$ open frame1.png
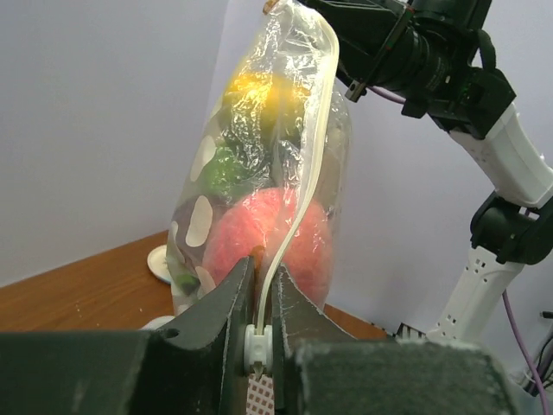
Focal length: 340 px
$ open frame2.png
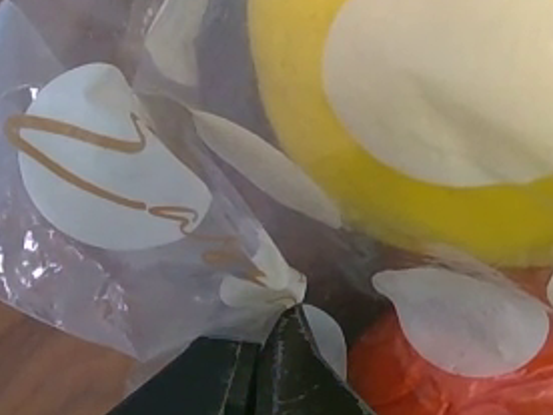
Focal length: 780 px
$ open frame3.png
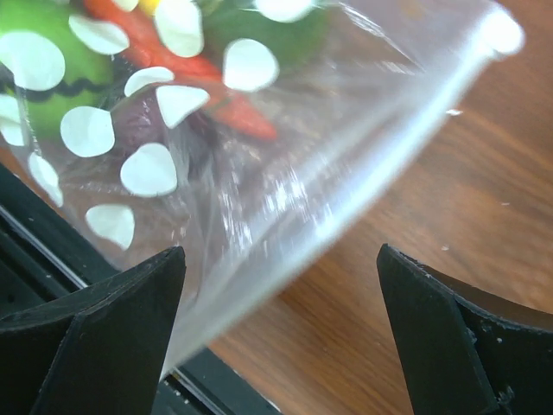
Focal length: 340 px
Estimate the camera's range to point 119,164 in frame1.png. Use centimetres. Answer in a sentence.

Point 119,164 in frame1.png appears at a camera distance of 79.2 cm.

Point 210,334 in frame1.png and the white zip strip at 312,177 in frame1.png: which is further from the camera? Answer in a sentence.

Between point 210,334 in frame1.png and the white zip strip at 312,177 in frame1.png, the one lying at greater depth is the white zip strip at 312,177 in frame1.png.

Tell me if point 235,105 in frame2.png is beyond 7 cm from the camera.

yep

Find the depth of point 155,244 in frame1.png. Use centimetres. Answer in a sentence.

Point 155,244 in frame1.png sits 93.8 cm from the camera.

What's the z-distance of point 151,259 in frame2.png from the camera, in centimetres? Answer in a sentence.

Point 151,259 in frame2.png is at a depth of 12.8 cm.

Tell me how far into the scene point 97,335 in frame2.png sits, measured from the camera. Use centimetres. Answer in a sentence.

From the lens, point 97,335 in frame2.png is about 16.6 cm away.

